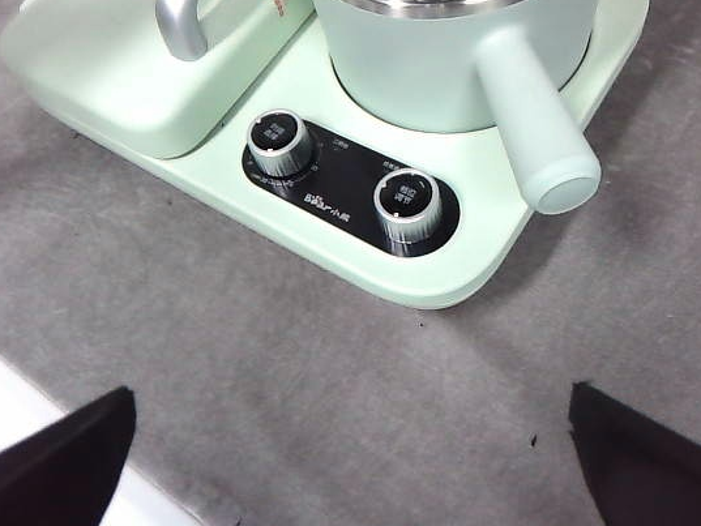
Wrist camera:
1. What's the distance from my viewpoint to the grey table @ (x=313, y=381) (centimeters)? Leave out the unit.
33.4
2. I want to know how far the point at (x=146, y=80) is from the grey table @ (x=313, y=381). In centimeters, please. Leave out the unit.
19.8
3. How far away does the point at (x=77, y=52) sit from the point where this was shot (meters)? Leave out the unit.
0.362
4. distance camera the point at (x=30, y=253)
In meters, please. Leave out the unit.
0.412
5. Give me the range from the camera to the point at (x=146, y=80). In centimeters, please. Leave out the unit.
34.0
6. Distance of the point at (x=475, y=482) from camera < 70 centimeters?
Yes
